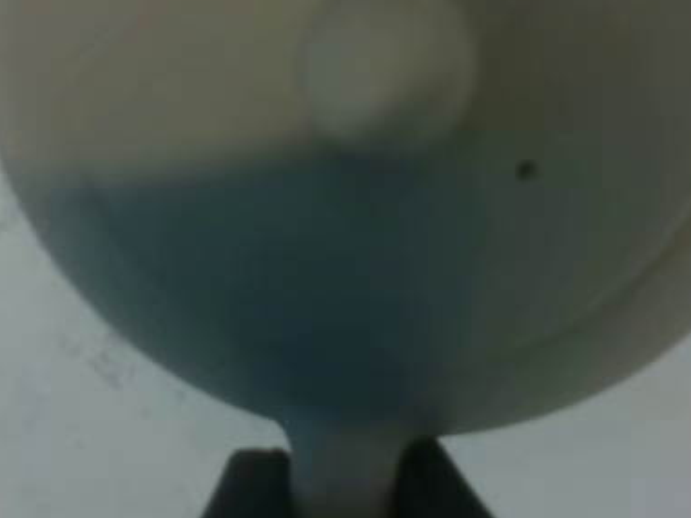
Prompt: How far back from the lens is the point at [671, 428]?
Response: 18.2 cm.

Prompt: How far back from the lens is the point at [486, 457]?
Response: 18.5 cm.

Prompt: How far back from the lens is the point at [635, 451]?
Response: 18.4 cm.

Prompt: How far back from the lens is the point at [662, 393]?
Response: 17.9 cm.

